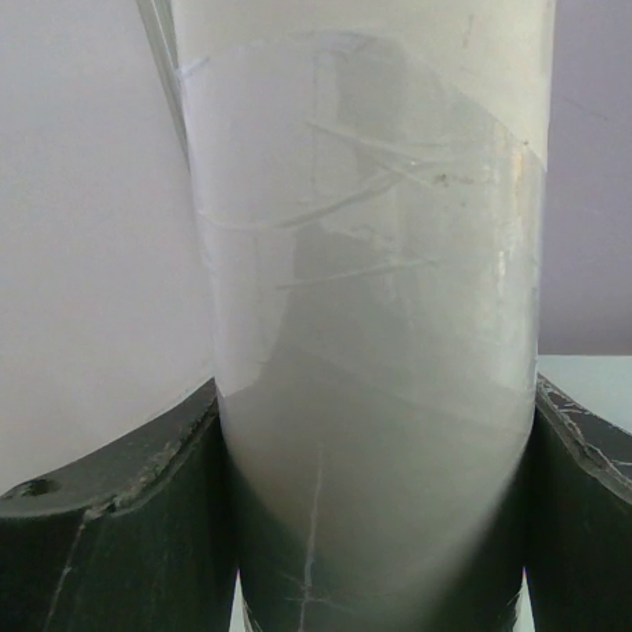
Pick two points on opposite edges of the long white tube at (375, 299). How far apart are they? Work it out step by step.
Actual size ≈ 4.9 cm
Endpoints: (214, 299), (535, 299)
Size in pixels = 535 - 214 = 321 px
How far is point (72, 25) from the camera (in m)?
0.760
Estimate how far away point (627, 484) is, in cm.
7.6
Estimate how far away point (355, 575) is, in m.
0.092
